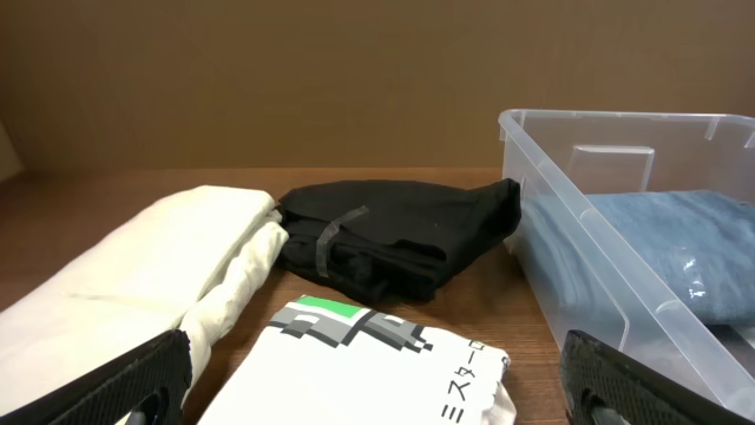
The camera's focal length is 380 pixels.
The distance from the fingertips to the dark garment located at (x=402, y=247) is 0.244 metres.
